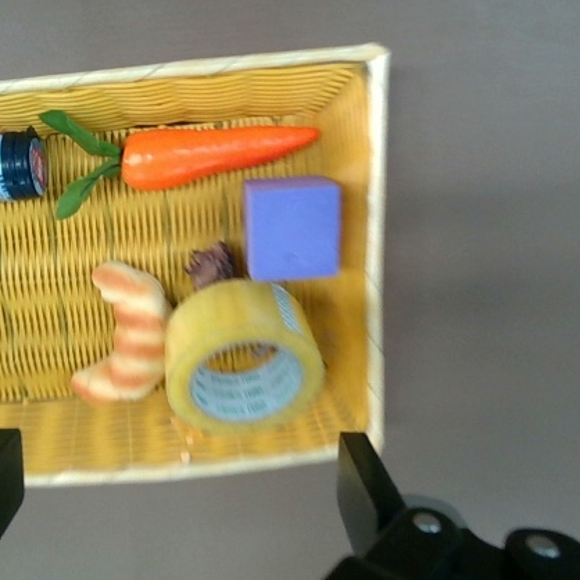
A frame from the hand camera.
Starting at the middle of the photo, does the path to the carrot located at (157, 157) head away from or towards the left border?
Towards
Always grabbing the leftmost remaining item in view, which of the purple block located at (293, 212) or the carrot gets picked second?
The purple block
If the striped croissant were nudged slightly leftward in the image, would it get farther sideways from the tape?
Yes
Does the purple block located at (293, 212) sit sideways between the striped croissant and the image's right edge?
Yes
